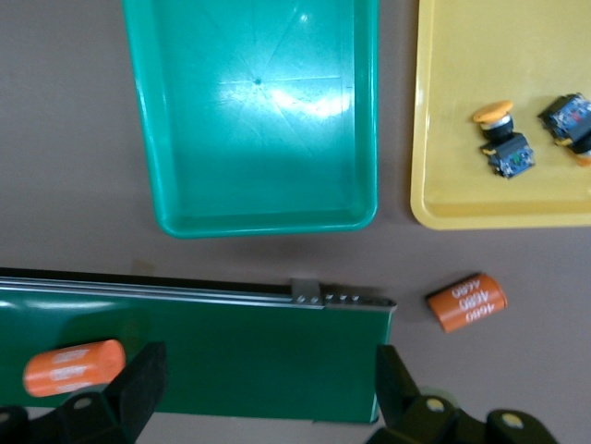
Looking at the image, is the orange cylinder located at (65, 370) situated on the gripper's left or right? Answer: Left.
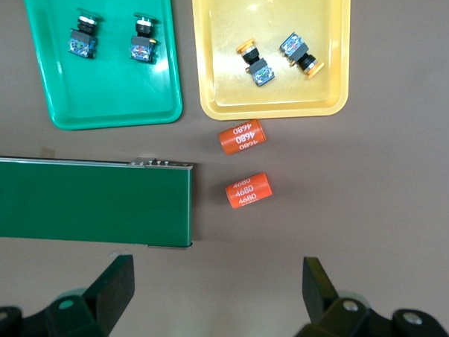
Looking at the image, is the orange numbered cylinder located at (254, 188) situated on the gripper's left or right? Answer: Right.
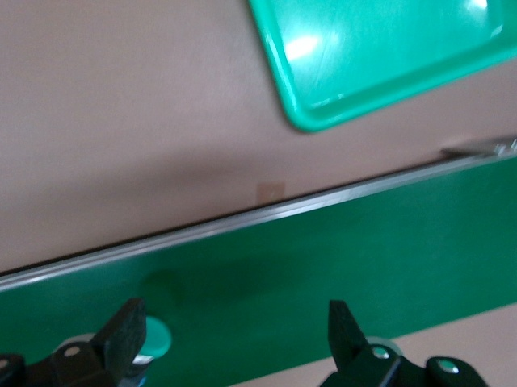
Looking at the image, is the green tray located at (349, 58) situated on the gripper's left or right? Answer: Right.
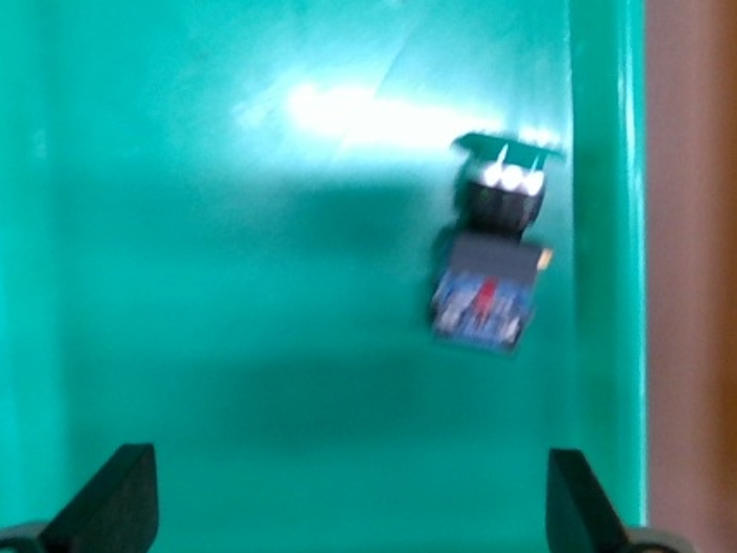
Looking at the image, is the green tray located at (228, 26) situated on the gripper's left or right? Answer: Left.
